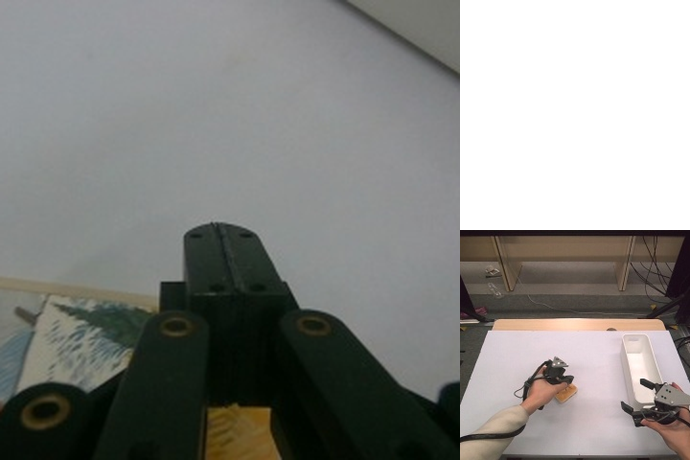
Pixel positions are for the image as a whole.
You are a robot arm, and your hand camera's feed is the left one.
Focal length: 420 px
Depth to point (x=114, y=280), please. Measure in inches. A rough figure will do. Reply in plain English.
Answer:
Point (x=114, y=280) sits 6 in from the camera.
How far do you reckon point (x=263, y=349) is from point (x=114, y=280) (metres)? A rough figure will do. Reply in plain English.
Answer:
The real-world distance between point (x=263, y=349) and point (x=114, y=280) is approximately 0.08 m.
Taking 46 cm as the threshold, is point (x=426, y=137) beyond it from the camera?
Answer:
no
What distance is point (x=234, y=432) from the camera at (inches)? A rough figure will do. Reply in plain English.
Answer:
Point (x=234, y=432) sits 4 in from the camera.
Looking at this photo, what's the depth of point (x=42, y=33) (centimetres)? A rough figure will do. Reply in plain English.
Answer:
Point (x=42, y=33) has a depth from the camera of 19 cm.
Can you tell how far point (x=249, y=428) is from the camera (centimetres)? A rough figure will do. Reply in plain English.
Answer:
Point (x=249, y=428) sits 11 cm from the camera.
